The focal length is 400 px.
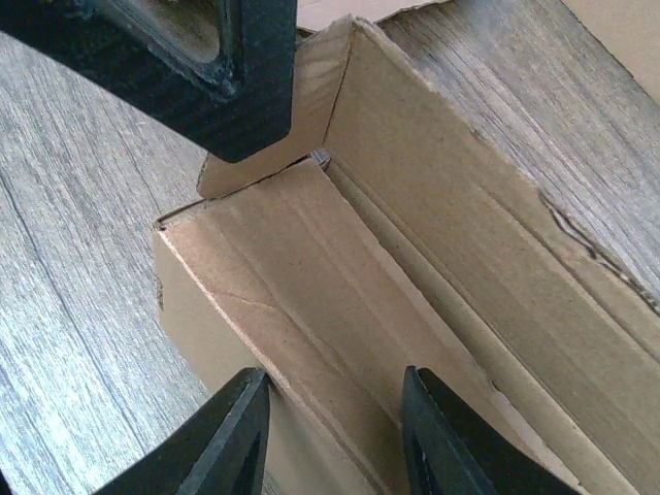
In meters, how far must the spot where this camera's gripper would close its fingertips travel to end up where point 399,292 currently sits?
0.034

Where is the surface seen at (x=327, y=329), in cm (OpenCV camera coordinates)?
(0.0, 2.0, 10.0)

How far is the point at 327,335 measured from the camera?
99 millimetres

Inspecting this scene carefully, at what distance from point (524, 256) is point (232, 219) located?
0.230 feet

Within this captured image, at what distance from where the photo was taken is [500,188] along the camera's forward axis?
0.286ft

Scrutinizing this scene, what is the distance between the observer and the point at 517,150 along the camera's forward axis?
0.863ft

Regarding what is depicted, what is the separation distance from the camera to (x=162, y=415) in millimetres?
161

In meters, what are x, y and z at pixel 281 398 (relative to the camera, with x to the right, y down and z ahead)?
(-0.011, 0.036, 0.095)

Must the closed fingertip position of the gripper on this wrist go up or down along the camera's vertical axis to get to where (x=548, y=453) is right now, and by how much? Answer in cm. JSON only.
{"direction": "down", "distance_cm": 2.2}

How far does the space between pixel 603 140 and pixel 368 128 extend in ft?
0.882

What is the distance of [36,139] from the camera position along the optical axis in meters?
0.187

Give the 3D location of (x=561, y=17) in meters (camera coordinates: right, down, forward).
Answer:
(0.194, -0.191, 0.331)

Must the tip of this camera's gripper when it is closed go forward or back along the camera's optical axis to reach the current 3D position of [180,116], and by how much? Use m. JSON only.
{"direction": "back", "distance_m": 0.028}

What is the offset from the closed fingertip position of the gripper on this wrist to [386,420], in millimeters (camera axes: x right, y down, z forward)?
(12, 7, 0)

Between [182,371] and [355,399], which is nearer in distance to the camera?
[355,399]

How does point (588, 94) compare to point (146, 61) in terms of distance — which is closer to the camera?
point (146, 61)

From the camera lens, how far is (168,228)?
96mm

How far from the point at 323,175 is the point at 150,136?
0.414ft

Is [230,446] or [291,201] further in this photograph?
[291,201]

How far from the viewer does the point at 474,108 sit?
26.7 centimetres

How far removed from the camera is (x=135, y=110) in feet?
0.672

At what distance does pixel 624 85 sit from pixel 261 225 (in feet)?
1.167

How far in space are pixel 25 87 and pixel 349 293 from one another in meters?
0.199

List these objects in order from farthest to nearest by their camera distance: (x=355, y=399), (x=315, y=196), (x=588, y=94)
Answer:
(x=588, y=94), (x=315, y=196), (x=355, y=399)

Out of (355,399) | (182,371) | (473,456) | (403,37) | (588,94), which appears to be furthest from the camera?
(588,94)

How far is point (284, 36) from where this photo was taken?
0.213 feet

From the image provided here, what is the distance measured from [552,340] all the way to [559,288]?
1.5cm
